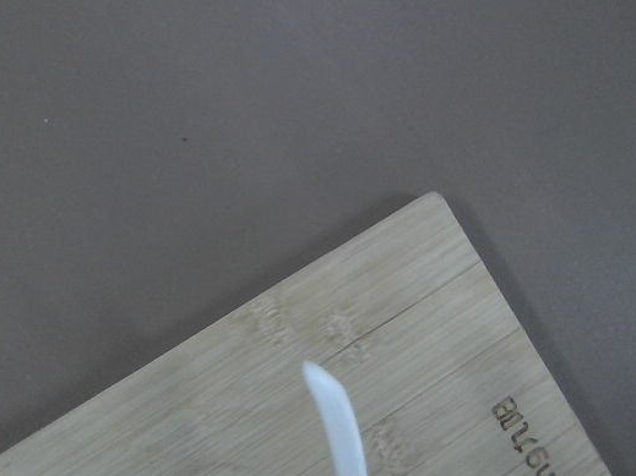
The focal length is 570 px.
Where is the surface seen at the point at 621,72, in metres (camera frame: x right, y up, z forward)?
(0.139, 0.076, 0.261)

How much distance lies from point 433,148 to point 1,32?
183mm

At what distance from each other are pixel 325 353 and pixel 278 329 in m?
0.020

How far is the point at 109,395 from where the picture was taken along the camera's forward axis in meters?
0.207

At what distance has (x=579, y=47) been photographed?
259mm

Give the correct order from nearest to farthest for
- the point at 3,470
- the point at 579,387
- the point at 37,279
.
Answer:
the point at 3,470 < the point at 37,279 < the point at 579,387

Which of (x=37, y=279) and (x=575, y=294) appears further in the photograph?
(x=575, y=294)

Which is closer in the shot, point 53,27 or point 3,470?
point 3,470

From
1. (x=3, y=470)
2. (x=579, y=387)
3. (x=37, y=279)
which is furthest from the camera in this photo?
(x=579, y=387)

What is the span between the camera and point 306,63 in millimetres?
243

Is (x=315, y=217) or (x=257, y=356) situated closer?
(x=257, y=356)

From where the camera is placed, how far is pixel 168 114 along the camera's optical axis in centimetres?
23.4

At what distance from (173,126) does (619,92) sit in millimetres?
200

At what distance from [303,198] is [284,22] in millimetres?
76

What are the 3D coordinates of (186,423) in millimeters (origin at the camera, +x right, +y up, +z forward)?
(-48, -68, 209)

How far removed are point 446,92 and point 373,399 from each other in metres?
0.134

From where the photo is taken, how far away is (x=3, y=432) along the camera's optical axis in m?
0.216

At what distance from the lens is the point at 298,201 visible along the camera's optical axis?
9.35 inches

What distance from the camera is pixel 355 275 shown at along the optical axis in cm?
22.2

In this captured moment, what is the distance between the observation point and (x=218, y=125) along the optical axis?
9.29 inches

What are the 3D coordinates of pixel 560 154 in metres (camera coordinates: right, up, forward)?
(0.108, 0.037, 0.254)

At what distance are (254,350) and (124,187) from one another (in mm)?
84

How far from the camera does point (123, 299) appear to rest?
0.739ft
